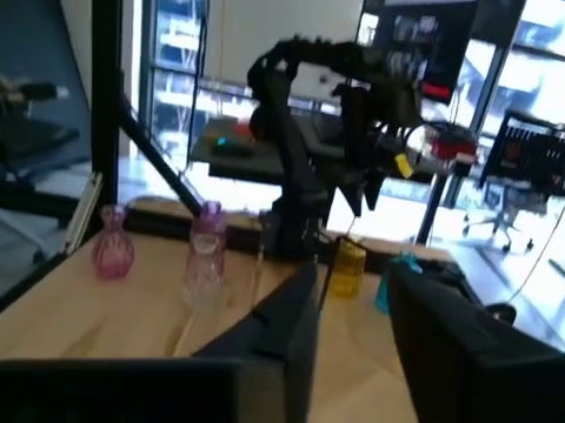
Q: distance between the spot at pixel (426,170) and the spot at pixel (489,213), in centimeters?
I get 286.2 centimeters.
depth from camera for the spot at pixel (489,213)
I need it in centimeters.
356.0 centimeters from the camera.
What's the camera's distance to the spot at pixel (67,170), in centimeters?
306.8 centimeters.
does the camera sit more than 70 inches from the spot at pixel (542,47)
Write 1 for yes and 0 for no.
1
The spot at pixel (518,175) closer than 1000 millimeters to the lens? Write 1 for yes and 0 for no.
0
